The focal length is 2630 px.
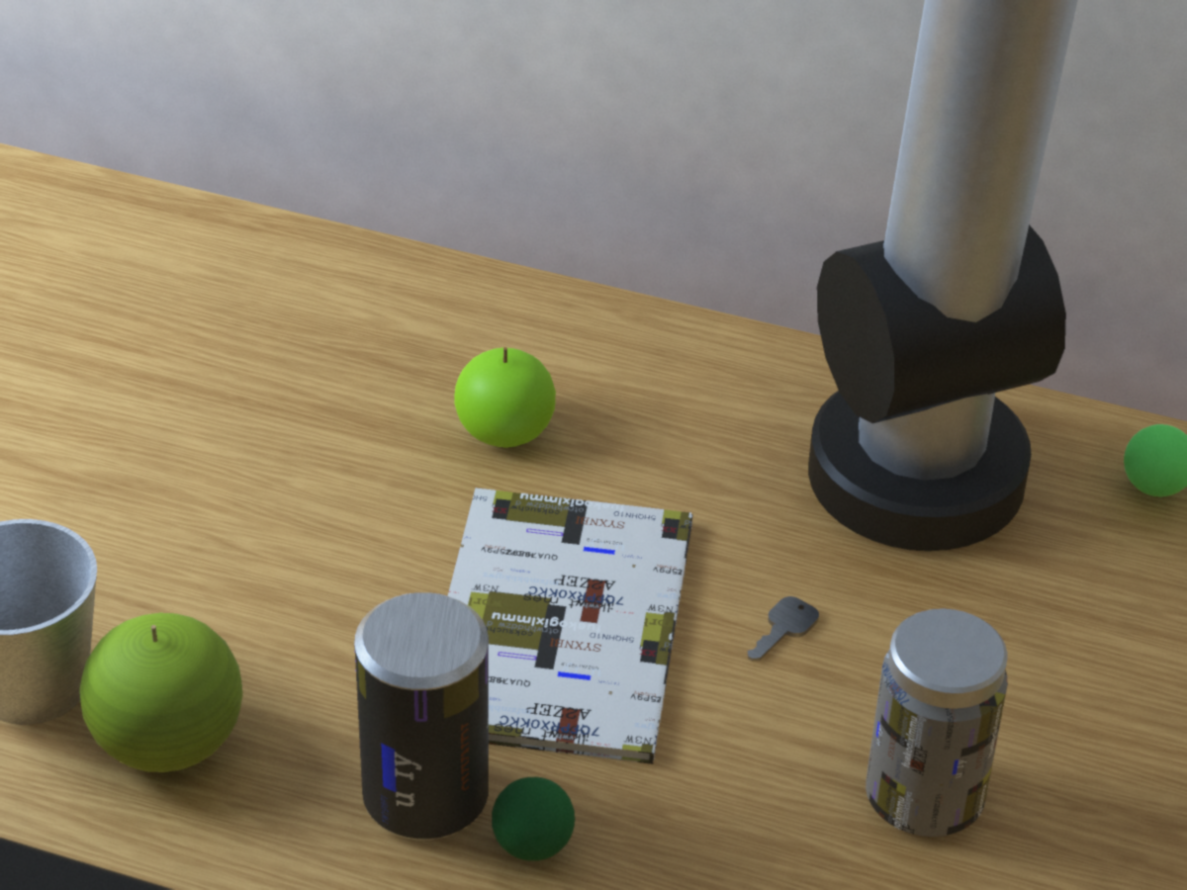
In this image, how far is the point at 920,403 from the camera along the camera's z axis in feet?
4.780

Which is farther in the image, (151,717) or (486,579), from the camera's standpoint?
(486,579)

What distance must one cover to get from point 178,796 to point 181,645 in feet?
0.277

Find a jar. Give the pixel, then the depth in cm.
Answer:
[937,722], 130.0 cm

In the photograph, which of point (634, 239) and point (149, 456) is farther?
point (634, 239)

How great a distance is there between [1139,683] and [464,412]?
1.380 ft

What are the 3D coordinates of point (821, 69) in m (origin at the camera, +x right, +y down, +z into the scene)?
(0.145, -0.238, 1.669)

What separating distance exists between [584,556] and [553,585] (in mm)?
30

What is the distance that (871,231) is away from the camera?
1.737 m

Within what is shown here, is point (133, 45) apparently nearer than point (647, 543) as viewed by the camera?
No

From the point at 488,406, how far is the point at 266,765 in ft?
0.889

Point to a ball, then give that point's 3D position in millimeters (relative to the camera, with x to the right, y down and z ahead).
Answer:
[533,818], at (-30, 187, 1319)

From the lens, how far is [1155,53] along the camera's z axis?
1582 millimetres

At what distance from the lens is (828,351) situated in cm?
151.1

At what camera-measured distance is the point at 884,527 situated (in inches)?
59.59

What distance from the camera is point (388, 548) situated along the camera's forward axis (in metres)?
1.515

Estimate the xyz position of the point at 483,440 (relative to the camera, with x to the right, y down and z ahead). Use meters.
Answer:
(-0.066, -0.003, 1.565)

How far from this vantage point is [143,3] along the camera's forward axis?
1819 mm

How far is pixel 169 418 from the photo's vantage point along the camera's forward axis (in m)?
1.594
